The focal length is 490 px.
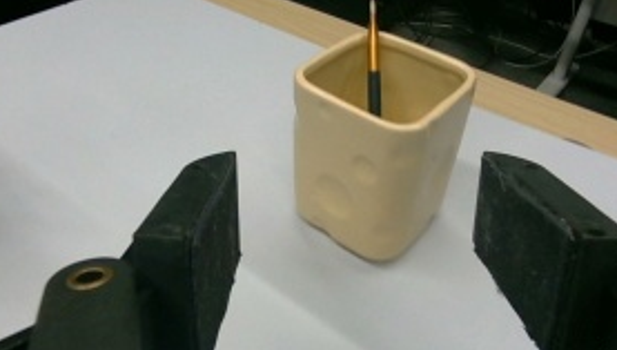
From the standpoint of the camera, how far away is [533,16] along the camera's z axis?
1.926 m

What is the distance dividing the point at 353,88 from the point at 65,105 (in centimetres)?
26.0

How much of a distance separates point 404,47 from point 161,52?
0.293 metres

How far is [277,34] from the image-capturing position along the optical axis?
522 millimetres

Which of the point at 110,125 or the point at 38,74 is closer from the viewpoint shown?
the point at 110,125

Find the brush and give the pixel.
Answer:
(375, 59)

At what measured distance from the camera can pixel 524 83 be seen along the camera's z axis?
159.6cm

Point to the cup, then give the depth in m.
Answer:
(384, 157), 0.238 m

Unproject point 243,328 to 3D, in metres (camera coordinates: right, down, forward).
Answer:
(-0.035, 0.084, 0.268)

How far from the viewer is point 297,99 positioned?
0.258 metres

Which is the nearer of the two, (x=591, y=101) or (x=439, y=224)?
(x=439, y=224)

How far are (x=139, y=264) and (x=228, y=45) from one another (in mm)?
458

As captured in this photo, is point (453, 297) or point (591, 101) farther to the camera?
point (591, 101)

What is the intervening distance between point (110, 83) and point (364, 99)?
0.253m

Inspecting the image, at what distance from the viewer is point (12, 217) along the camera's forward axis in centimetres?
32.5

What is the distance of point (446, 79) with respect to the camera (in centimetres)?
27.8

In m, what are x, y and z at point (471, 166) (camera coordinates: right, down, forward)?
(0.124, -0.007, 0.368)

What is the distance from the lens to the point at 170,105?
1.384 ft

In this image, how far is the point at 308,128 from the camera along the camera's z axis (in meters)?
0.263
